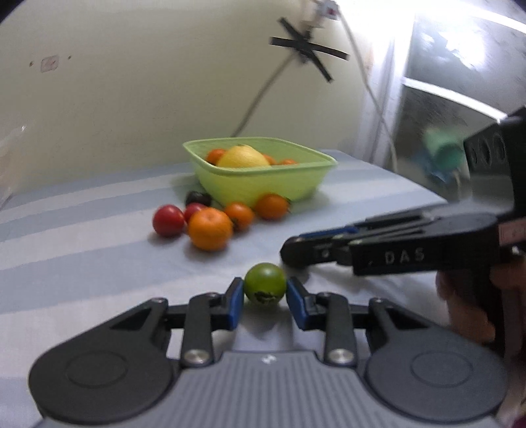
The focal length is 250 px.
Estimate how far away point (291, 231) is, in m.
0.258
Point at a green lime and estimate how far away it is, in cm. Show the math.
Position in the image: (265, 280)
Endpoints: (263, 305), (266, 262)
Size in pixels = √((266 - 263)² + (305 - 262)²) = 43 px
Actual size ≈ 2.7 cm
Depth = focal length · actual size / size in pixels = 250 · 2.7 / 43 = 15.7 cm
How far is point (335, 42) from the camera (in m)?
0.468
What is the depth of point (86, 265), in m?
0.172
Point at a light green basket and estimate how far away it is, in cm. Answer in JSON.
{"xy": [293, 181], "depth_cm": 28.2}
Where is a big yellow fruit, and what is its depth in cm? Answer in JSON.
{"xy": [240, 156], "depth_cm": 27.2}
